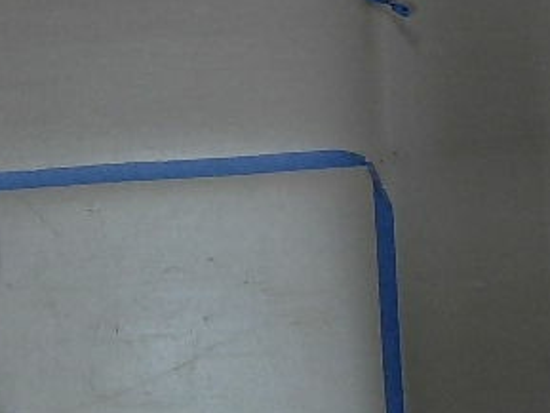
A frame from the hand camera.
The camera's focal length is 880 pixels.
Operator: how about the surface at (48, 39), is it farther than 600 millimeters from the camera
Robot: no
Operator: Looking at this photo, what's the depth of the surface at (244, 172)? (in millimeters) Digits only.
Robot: 475
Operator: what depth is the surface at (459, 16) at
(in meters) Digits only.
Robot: 0.455
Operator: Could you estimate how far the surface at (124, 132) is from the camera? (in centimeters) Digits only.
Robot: 47.8
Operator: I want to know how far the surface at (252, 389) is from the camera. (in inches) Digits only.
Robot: 19.3
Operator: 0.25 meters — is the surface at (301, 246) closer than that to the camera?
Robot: no
